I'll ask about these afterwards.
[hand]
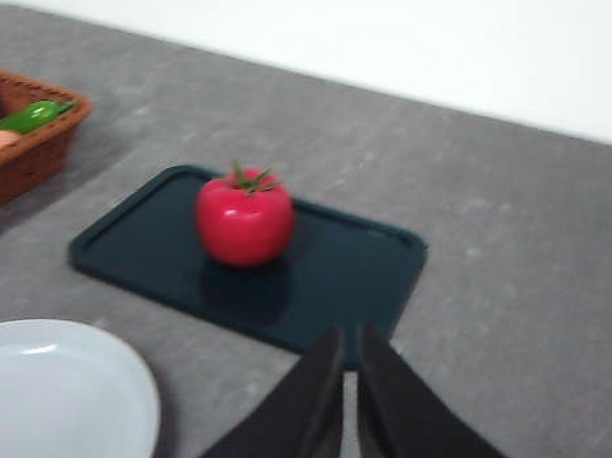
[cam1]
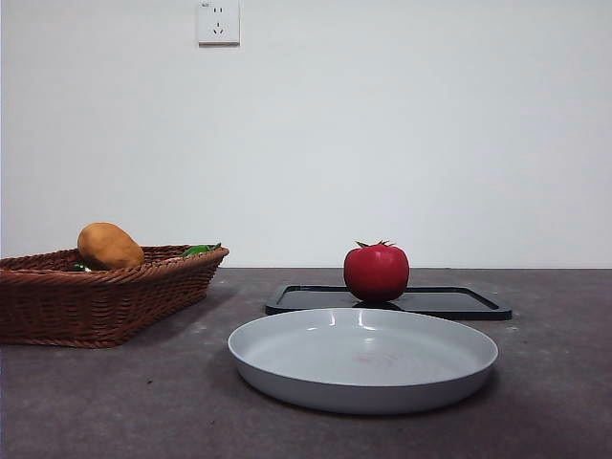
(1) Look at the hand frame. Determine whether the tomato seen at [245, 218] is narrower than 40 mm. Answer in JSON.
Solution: {"answer": false}
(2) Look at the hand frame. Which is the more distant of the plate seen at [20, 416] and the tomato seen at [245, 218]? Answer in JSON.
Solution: {"answer": "tomato"}
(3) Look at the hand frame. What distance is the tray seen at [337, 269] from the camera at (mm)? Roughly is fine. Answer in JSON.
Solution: {"answer_mm": 494}
